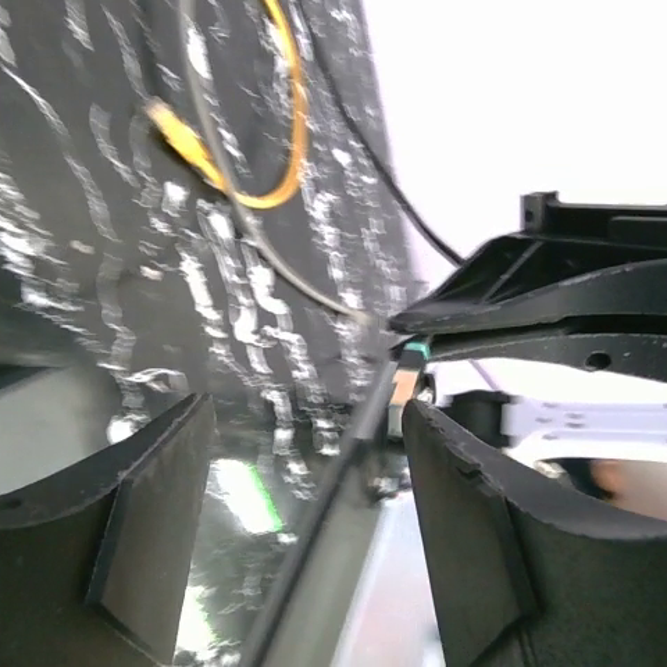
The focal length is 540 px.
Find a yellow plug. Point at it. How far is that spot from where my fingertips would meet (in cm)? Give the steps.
Where the fingertips would meet: at (307, 409), depth ≈ 14.9 cm
Yellow plug: at (181, 138), depth ≈ 32.0 cm
Ahead = object depth − fingertip depth = 32.0 − 14.9 = 17.1 cm
Right of the fingertips ≈ -7.7 cm
Down from the fingertips ≈ -13.8 cm
Straight-line distance = √(ahead² + right² + down²) = √(17.1² + (-7.7)² + (-13.8)²) = 23.3 cm
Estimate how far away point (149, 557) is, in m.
0.095
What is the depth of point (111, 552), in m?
0.078
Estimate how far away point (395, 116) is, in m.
0.742
